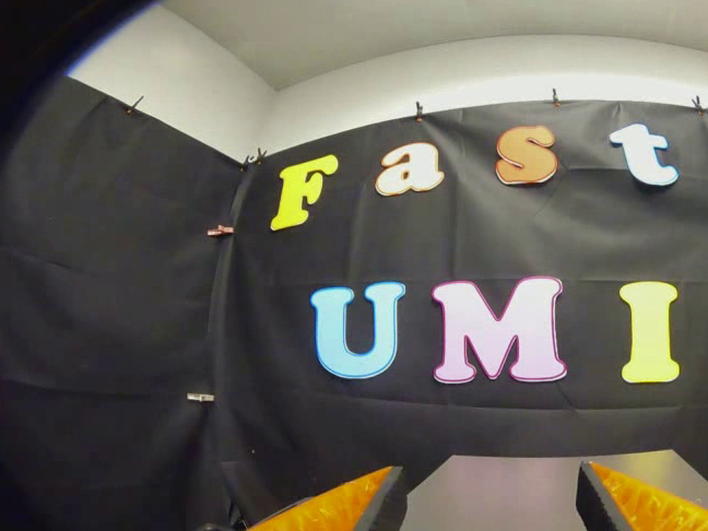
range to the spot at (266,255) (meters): 1.4
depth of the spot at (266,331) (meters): 1.2
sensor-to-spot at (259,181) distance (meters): 1.6
